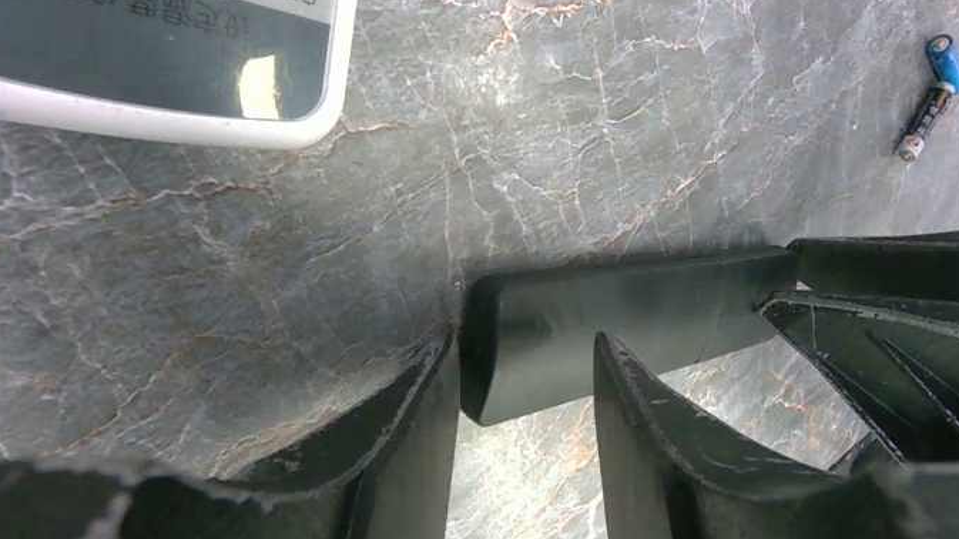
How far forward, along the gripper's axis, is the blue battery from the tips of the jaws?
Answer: Approximately 0.174 metres.
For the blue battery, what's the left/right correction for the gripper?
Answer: 0.189 metres right, more or less.
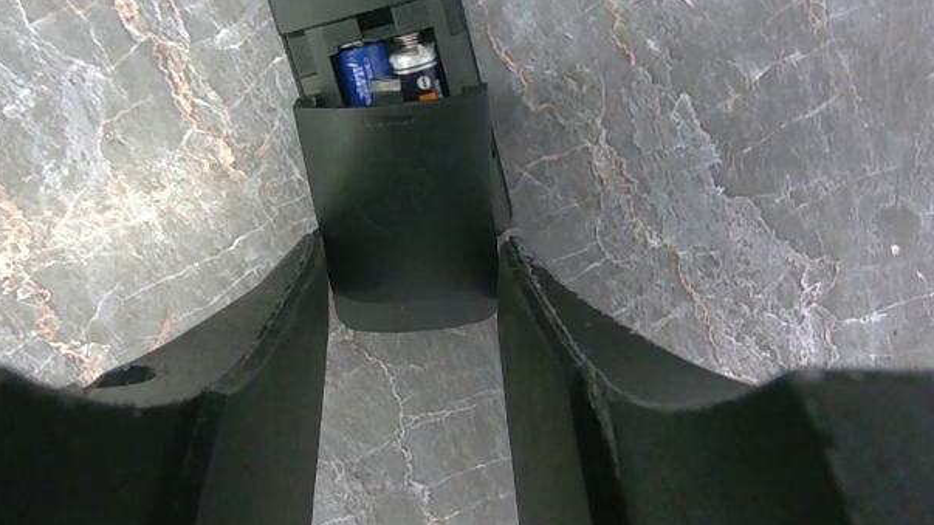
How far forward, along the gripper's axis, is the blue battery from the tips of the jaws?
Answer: Approximately 0.019 metres.
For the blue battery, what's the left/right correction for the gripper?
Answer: 0.010 metres left, more or less.
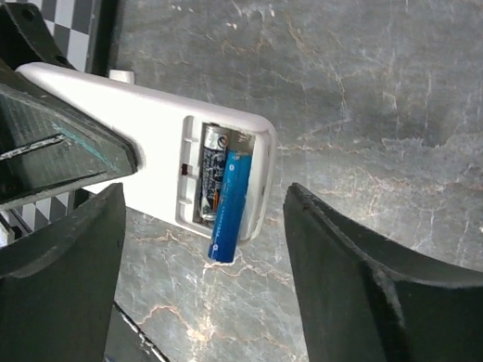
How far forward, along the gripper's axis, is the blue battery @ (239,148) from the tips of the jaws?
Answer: Approximately 0.012 metres.
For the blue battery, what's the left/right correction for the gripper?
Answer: 0.013 metres right, more or less.
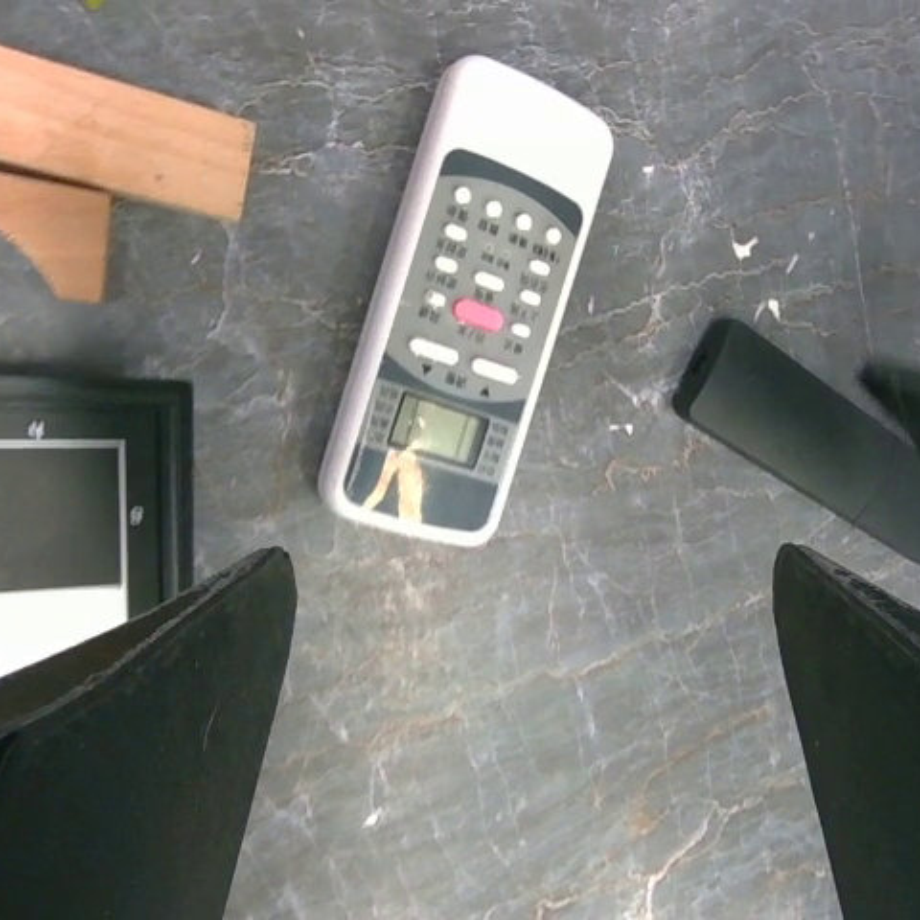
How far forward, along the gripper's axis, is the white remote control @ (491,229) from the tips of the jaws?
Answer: Approximately 0.116 metres.
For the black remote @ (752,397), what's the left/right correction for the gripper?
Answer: 0.076 metres right, more or less.
